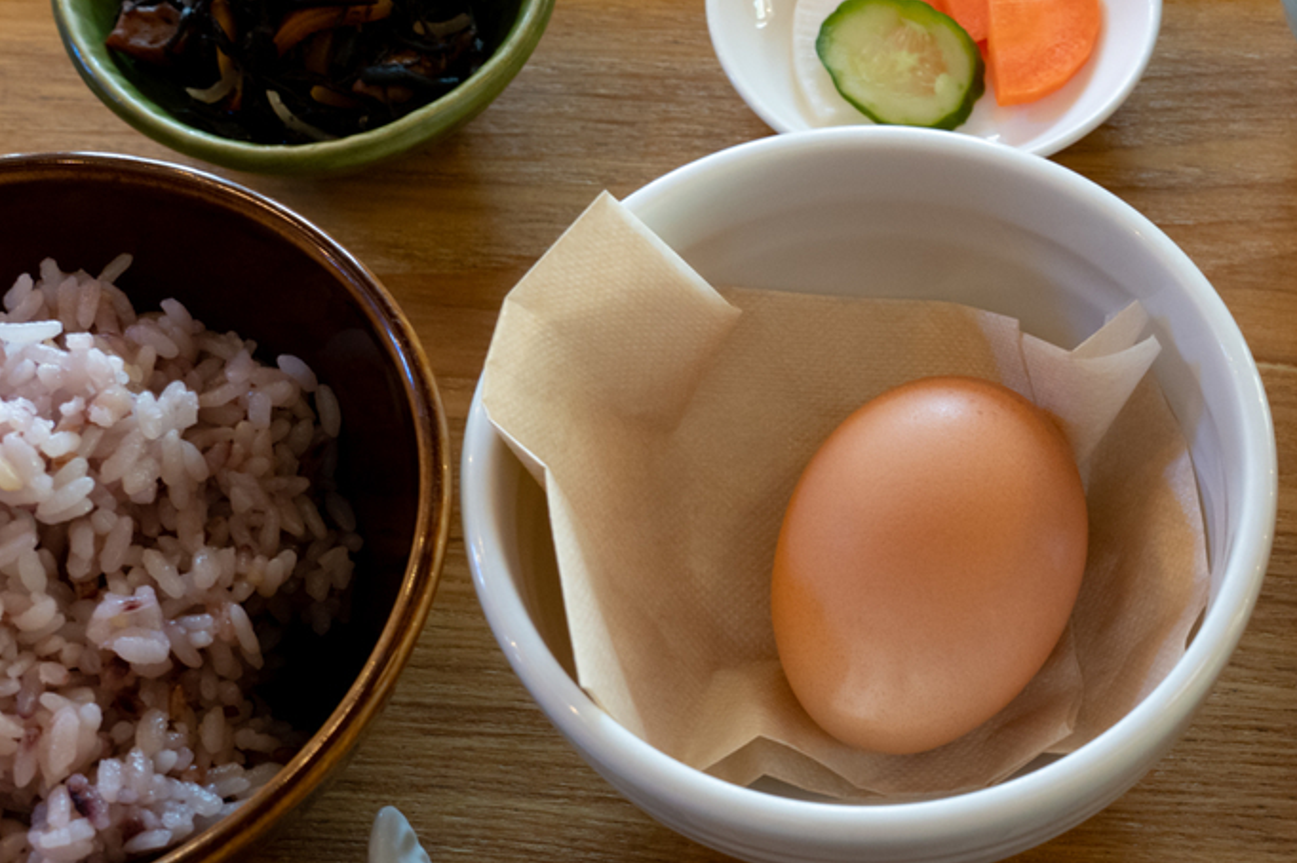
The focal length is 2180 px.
teleop here, will the white ceramic bowl located at <929, 255> fit between the pads at 14cm open? Reply YES or NO. YES.
Estimate depth: the parchment paper liner. Round it. The distance between the lens and the parchment paper liner is 32cm.
Please estimate how far the white ceramic bowl located at <929, 255> lies from the parchment paper liner located at <727, 459>. Round it. Measured in 3D, the distance from the white ceramic bowl located at <929, 255> to the parchment paper liner located at <727, 459> is 4cm.
